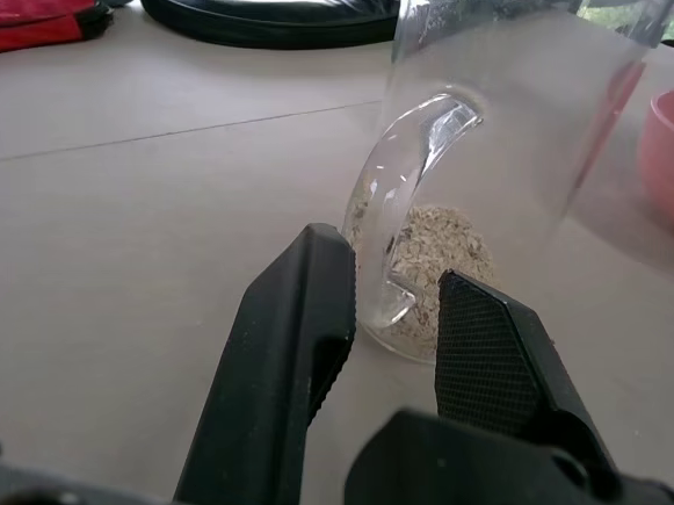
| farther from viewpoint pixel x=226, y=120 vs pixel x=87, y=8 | Pixel x=87, y=8 |
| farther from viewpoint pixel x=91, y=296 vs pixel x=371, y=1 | Pixel x=371, y=1 |
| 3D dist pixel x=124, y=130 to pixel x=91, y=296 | 13.9 centimeters |
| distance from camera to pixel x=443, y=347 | 10.1 centimeters |
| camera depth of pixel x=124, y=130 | 27.3 centimeters |
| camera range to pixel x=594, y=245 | 22.9 centimeters |
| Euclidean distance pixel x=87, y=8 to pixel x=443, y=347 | 41.1 centimeters |
